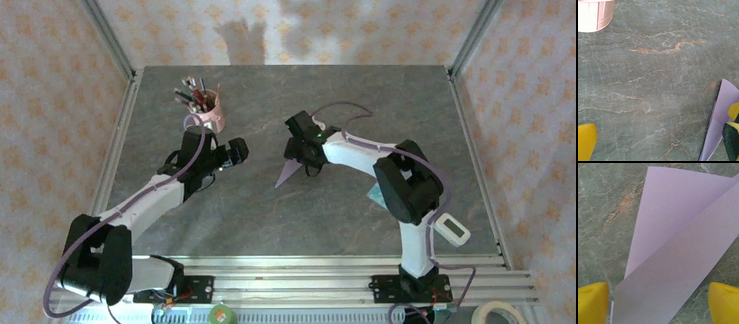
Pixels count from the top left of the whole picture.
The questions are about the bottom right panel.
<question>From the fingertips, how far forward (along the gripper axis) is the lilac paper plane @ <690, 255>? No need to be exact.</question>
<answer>About 0.01 metres.</answer>
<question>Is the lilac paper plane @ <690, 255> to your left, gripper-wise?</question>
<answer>Nope.</answer>
